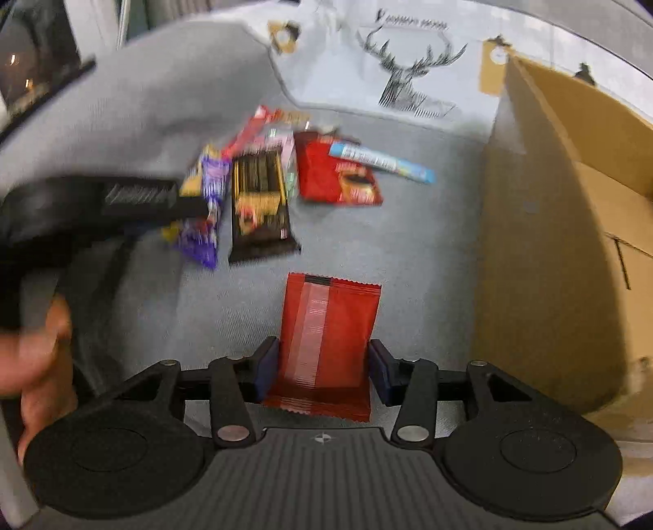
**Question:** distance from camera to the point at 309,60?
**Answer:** Roughly 0.396 m

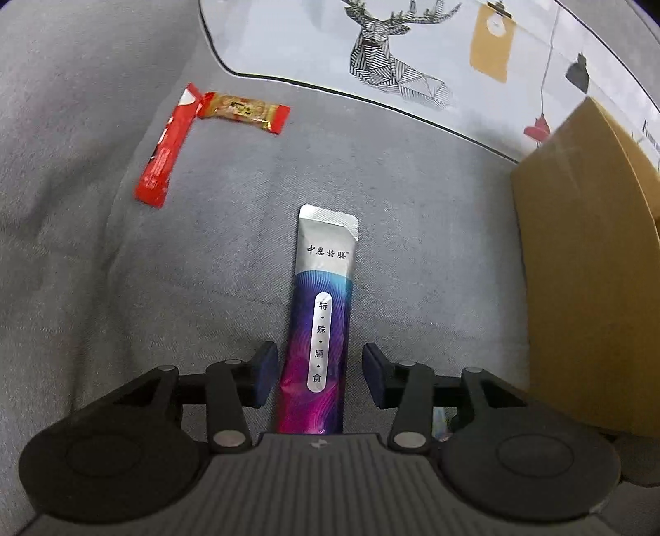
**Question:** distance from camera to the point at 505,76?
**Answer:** Roughly 0.287 m

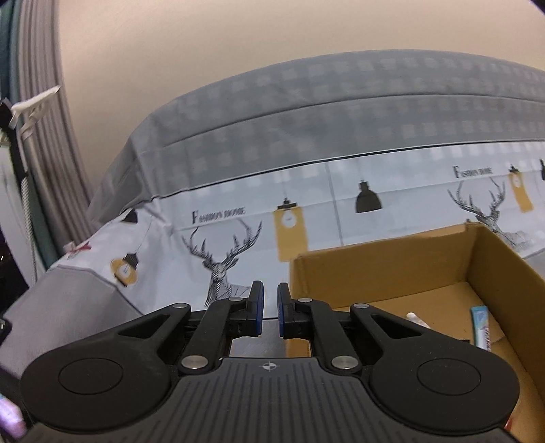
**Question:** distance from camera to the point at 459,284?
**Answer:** Roughly 0.308 m

